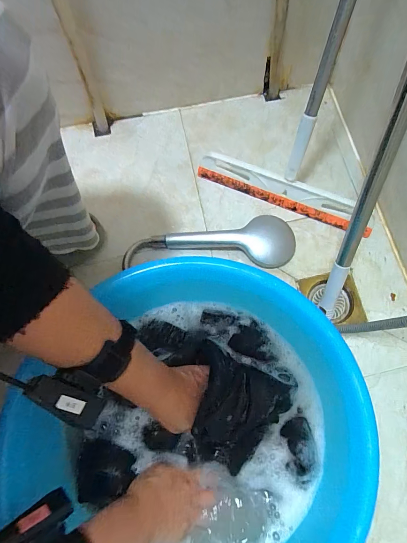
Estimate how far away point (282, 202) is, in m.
0.548
